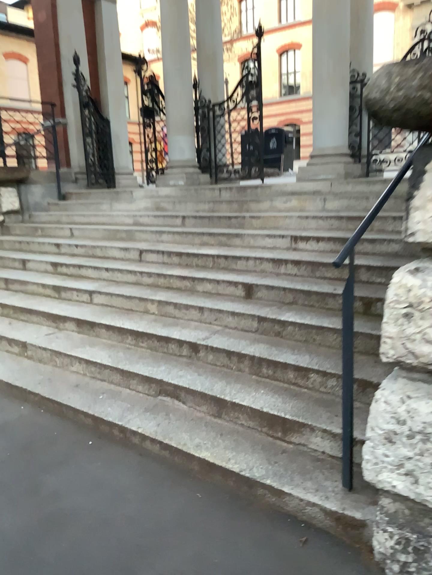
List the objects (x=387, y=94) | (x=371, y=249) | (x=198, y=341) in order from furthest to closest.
(x=371, y=249) → (x=198, y=341) → (x=387, y=94)

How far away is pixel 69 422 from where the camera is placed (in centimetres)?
287

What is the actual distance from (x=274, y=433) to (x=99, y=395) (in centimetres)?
120

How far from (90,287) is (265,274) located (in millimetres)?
1668

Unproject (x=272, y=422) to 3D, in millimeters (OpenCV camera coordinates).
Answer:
(299, 740, 2518)

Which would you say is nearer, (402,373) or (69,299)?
(402,373)

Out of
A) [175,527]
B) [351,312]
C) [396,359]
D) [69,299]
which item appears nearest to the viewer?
[396,359]

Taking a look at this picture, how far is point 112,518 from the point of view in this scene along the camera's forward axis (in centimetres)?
208

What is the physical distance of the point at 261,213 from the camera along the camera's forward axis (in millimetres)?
4730

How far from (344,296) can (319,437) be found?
0.70m

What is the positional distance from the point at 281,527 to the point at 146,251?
10.3 ft

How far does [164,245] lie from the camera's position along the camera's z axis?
4.66m

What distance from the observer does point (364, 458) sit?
1735mm

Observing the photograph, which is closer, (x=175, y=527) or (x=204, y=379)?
(x=175, y=527)

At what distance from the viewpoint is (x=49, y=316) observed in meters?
4.18

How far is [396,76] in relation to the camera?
56.5 inches

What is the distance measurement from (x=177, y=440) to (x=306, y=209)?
9.12ft

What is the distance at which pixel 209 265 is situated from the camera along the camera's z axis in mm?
4090

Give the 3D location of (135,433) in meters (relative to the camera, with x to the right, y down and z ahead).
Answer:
(-0.44, 0.83, 2.63)

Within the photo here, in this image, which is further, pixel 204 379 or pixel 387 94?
pixel 204 379

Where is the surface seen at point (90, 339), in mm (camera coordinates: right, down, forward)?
(-950, 441, 3652)

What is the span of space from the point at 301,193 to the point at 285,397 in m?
2.88

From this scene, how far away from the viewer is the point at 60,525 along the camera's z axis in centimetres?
204
